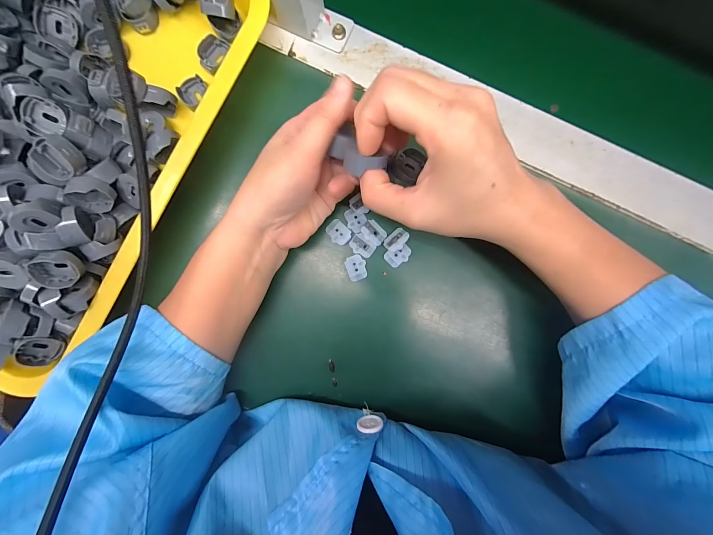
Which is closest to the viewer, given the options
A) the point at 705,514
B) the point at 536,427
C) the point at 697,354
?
the point at 705,514

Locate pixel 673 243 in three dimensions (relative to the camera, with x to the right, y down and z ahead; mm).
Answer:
(271, -21, 258)

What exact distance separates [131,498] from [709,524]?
294mm

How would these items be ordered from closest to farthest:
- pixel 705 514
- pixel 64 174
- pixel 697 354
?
pixel 705 514 < pixel 697 354 < pixel 64 174

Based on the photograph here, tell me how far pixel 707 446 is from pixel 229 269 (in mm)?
295

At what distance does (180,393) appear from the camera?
0.692ft

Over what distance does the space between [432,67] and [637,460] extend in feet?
1.060

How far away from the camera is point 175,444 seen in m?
0.191

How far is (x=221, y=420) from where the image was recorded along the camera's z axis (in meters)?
0.229

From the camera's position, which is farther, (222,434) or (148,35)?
(148,35)

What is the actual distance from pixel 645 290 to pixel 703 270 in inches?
5.71

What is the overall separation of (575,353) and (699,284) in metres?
0.154

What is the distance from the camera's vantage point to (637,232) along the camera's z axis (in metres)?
0.258

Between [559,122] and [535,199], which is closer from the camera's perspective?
[535,199]

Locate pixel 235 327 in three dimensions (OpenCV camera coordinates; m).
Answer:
(-0.092, 0.045, 0.229)

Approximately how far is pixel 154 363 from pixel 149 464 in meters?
0.058

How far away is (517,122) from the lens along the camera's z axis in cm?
26.0

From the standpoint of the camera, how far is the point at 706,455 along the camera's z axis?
166 mm

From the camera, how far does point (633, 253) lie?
193mm

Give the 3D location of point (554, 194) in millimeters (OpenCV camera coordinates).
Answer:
(118, -44, 180)

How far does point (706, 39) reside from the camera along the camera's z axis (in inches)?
26.44

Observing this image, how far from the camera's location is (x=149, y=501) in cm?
16.7

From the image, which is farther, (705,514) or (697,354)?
(697,354)
